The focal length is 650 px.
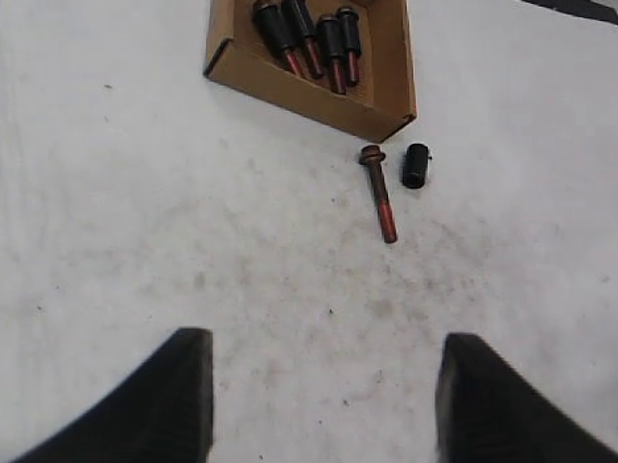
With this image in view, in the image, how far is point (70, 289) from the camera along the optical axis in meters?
0.333

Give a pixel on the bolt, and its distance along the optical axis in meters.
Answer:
(380, 191), 0.466 meters

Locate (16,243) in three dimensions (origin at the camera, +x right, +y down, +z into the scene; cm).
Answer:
(-14.5, 0.6, 32.9)

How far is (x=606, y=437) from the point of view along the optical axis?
0.487 meters

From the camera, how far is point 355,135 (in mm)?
489

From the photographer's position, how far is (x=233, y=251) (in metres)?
0.391

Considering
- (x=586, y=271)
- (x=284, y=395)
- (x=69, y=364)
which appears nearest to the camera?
(x=69, y=364)

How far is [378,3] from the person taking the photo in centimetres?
55.8

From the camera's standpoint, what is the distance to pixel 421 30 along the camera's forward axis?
0.604 meters

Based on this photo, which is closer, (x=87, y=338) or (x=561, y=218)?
(x=87, y=338)

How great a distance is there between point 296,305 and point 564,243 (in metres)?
0.290

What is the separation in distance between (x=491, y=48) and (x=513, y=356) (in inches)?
13.22

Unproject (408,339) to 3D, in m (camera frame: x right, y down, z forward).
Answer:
(0.066, 0.071, 0.431)

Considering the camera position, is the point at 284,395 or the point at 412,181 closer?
the point at 284,395

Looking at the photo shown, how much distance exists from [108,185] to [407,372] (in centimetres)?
21.6

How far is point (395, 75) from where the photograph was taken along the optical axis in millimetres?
508

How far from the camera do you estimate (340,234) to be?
1.444ft
